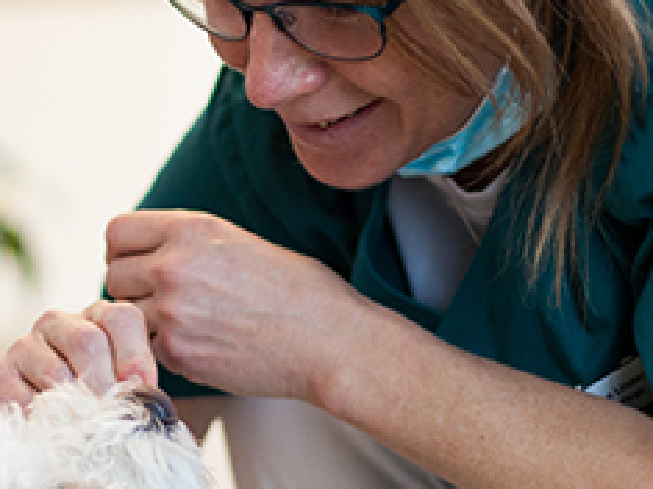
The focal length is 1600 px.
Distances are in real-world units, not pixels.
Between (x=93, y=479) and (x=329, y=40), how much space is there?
0.88 feet

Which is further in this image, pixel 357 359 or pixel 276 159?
pixel 276 159

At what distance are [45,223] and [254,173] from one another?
395cm

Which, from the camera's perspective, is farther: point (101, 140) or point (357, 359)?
point (101, 140)

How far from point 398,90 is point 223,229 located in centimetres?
14

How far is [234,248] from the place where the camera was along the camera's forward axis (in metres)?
0.93

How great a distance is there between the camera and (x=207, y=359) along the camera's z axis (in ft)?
3.03

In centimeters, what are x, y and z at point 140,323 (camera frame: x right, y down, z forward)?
(-11, 5, 92)

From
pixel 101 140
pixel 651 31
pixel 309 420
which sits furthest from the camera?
pixel 101 140

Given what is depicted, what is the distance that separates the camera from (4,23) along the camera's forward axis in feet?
16.6

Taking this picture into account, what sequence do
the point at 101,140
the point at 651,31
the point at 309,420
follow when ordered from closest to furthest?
the point at 651,31, the point at 309,420, the point at 101,140

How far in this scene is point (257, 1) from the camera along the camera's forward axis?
886 millimetres

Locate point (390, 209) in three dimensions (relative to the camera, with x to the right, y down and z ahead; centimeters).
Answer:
(4, -2, 110)

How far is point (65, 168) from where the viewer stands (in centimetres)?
509

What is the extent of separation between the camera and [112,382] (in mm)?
910

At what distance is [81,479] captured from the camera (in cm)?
81

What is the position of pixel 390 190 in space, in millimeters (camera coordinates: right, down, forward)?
(43, -37, 1100)

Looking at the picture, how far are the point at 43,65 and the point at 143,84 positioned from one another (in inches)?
13.6

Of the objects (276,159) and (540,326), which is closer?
(540,326)

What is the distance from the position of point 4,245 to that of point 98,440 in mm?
1613

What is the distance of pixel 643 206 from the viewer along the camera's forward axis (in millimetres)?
886

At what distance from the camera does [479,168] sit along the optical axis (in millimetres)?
1028

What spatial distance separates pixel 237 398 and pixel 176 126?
3914 millimetres
